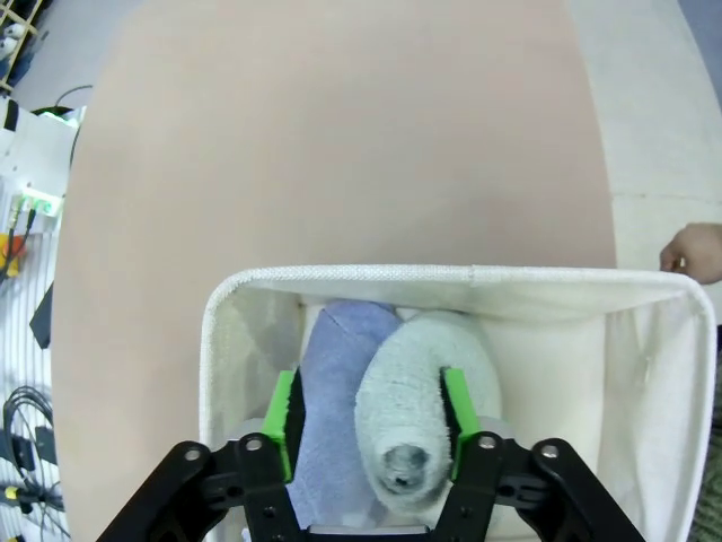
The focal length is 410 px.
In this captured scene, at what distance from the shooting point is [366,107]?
35.6 centimetres

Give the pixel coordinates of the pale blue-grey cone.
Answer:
[405, 405]

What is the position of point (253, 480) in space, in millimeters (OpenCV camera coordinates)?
(-28, 50, 90)

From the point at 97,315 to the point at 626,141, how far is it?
4.782 ft

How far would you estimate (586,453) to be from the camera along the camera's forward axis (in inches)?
10.95

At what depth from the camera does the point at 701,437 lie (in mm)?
161

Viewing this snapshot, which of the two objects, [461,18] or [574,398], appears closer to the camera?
[574,398]

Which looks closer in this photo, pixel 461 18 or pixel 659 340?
pixel 659 340

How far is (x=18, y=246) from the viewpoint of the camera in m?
0.551

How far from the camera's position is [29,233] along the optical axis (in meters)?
0.568

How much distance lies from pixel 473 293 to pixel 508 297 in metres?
0.025

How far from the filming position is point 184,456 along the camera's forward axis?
9.6 centimetres

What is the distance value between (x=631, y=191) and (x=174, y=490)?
139.3 centimetres

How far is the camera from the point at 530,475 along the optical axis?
9.3 cm

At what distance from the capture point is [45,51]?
1599 mm

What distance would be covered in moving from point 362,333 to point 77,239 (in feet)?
1.203

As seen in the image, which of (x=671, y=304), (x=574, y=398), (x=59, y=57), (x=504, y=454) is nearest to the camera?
(x=504, y=454)

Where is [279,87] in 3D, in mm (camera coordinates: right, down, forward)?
(-87, -193, 375)
